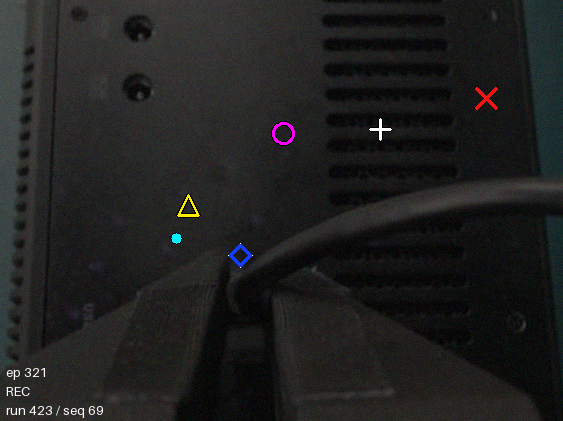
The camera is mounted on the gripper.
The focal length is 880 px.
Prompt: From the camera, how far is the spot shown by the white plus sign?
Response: Roughly 20.2cm from the viewpoint.

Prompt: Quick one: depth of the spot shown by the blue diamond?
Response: Depth: 19.1cm.

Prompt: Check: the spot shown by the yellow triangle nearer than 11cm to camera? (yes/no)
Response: No

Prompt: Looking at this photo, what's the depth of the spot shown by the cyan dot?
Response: It's roughly 19.2cm from the lens.

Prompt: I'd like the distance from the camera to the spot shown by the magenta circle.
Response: Approximately 19.9cm.

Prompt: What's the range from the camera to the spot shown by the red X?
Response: Depth: 20.6cm.

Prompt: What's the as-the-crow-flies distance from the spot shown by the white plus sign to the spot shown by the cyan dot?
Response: Around 5.2cm, point to point.

